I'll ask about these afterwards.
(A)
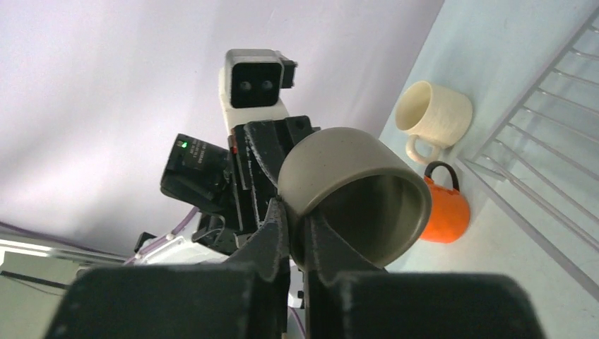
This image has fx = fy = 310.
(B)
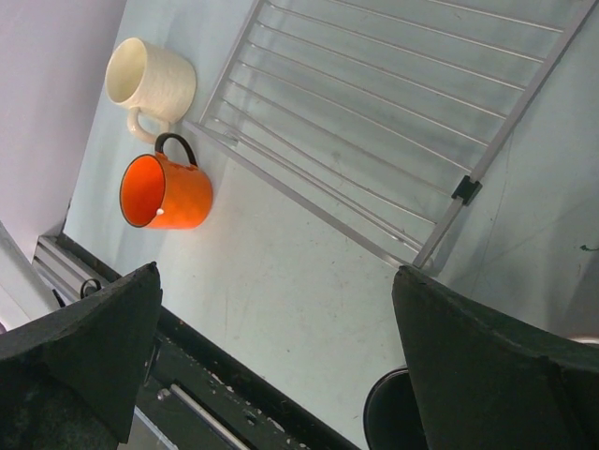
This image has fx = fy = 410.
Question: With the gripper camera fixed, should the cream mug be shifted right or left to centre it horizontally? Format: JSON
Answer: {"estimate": "right"}

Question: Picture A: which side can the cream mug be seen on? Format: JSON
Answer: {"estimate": "right"}

